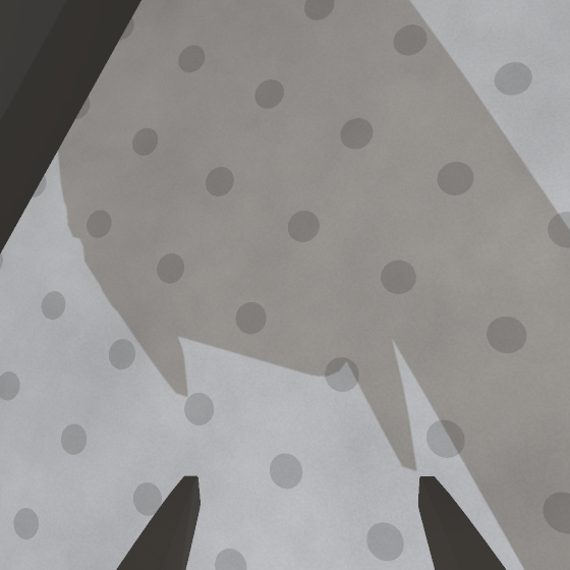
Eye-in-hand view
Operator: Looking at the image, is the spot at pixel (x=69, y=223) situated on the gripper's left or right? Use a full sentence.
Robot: The spot at pixel (x=69, y=223) lies to the gripper's left.
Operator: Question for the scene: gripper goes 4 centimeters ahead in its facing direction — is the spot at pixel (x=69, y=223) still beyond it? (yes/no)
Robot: yes
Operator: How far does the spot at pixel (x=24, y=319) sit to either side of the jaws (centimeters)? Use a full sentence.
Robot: Measured left/right from the fingertips, the spot at pixel (x=24, y=319) sits 11.6 centimeters to the left.
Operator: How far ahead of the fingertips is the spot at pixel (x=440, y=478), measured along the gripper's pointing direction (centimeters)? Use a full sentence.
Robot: Looking down the gripper's axis, the fingertips are behind the spot at pixel (x=440, y=478) by 0.7 centimeters.
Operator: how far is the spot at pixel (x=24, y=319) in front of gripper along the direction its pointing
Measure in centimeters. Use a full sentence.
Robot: Projected onto the approach axis, the distance from the fingertips to the spot at pixel (x=24, y=319) comes to 6.1 centimeters.
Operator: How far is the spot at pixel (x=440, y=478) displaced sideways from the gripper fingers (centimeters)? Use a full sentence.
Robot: The lateral move that lines the hand up with the spot at pixel (x=440, y=478) is 4.1 centimeters to the right.
